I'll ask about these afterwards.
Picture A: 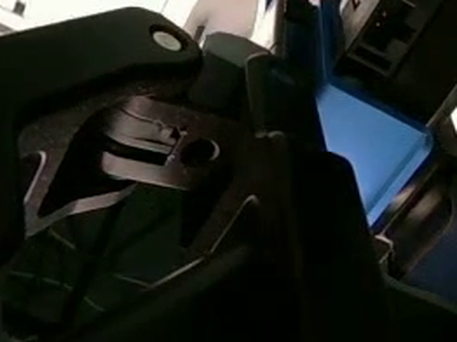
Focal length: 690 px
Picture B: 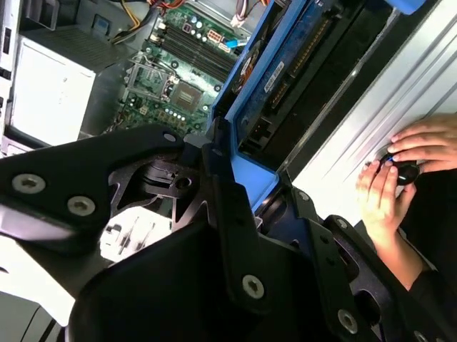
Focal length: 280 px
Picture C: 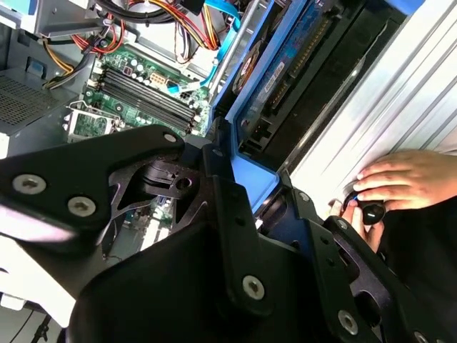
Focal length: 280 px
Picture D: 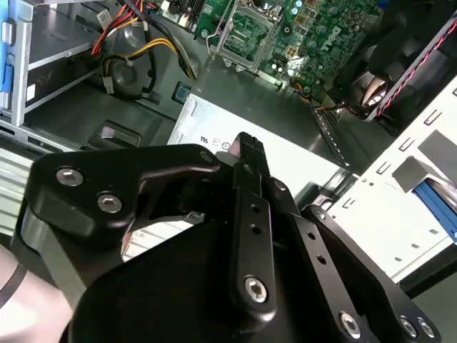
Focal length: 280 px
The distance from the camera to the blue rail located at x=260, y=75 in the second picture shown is 5.8 inches.
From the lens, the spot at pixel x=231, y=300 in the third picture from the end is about 2.4 inches away.
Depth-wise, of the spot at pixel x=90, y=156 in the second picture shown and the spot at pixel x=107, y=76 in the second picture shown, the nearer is the spot at pixel x=90, y=156 in the second picture shown.
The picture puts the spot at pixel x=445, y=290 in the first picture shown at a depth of 4.4 inches.
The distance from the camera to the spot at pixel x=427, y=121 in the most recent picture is 7.1 inches.
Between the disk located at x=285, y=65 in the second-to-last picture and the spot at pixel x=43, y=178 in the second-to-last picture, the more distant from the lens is the disk located at x=285, y=65 in the second-to-last picture.
